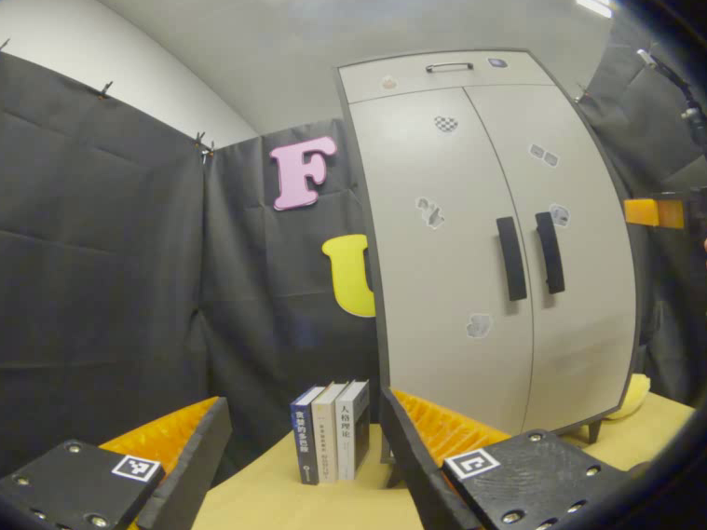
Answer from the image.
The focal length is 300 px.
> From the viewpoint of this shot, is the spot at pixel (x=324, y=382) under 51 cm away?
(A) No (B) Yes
A
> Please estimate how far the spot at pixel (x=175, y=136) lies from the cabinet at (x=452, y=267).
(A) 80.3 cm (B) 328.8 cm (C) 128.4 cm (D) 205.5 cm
C
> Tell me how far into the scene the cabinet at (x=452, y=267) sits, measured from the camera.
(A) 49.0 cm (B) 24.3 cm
A
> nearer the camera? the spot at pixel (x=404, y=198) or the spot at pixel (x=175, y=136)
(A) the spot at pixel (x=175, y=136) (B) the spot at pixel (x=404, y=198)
B
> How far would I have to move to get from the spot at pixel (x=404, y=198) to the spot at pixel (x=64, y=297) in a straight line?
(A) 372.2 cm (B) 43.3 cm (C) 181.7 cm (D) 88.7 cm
D
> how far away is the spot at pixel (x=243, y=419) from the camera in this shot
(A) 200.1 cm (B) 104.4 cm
B
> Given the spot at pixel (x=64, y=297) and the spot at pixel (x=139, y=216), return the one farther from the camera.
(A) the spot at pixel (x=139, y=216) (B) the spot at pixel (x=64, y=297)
A
